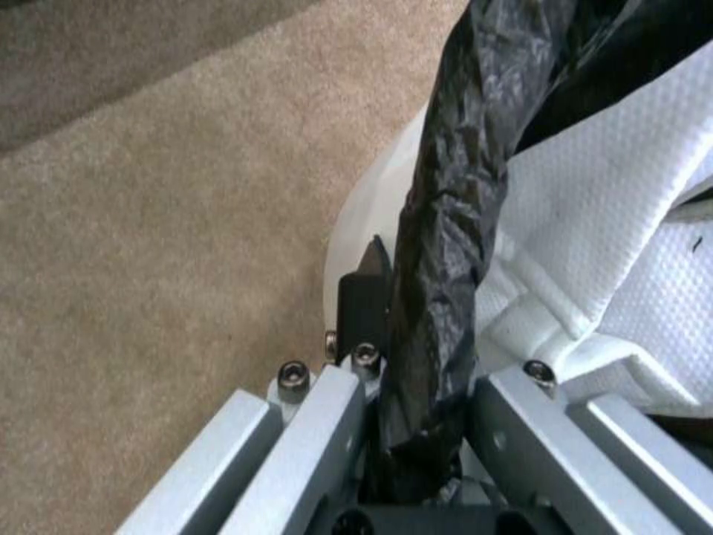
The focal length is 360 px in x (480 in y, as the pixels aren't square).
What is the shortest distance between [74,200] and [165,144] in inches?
3.94

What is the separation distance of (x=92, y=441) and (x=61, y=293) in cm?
11.0

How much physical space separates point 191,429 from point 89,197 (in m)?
0.211

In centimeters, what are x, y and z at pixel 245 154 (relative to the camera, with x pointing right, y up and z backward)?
(-13.6, 10.5, -44.8)

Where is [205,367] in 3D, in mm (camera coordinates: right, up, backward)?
(-155, -77, -374)

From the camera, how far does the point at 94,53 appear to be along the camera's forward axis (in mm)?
412

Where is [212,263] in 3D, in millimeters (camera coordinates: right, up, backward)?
(-159, 4, -402)

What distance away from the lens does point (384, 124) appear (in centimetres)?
53.8

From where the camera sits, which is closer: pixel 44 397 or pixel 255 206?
pixel 44 397

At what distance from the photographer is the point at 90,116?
0.394 metres

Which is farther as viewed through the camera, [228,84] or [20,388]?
[228,84]

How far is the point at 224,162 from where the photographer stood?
0.435 meters

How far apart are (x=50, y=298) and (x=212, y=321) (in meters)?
0.146

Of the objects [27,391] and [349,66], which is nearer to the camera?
[27,391]

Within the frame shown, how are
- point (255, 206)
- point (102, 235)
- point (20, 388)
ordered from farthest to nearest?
point (255, 206) → point (102, 235) → point (20, 388)

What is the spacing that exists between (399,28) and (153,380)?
21.20 inches

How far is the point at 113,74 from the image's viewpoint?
1.358 feet

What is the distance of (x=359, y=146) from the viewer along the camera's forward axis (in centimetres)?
51.2

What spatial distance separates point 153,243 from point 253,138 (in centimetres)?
15.3

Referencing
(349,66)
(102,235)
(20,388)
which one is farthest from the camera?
(349,66)

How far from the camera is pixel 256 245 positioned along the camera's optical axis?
1.392 feet

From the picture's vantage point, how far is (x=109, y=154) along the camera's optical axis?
39.1 cm

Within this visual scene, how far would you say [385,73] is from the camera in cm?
56.6
